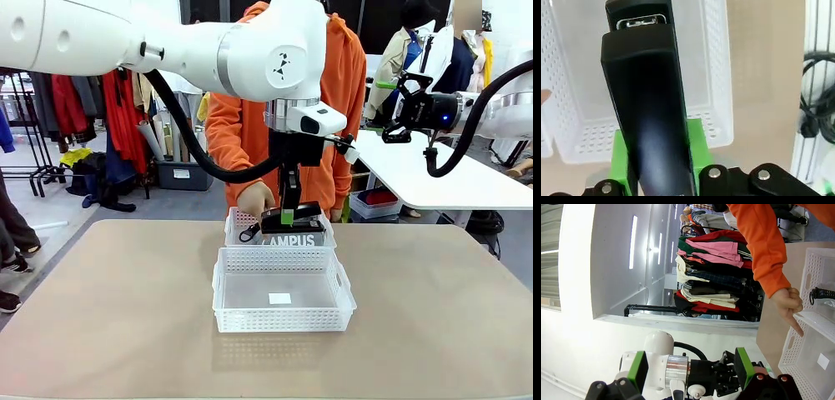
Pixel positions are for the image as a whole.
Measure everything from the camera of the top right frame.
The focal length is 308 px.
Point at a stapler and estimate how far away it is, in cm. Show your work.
Location: (645, 111)
Edge pixels: (613, 104), (683, 95)
Apparent span = sqrt((683 - 613)^2 + (104 - 95)^2) = 71 px
Physical span: about 2.7 cm
Distance = focal length * physical span / apparent span = 308 * 2.7 / 71 = 11.7 cm
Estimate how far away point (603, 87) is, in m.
0.40
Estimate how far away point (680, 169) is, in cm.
13.1
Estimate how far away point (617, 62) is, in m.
0.10
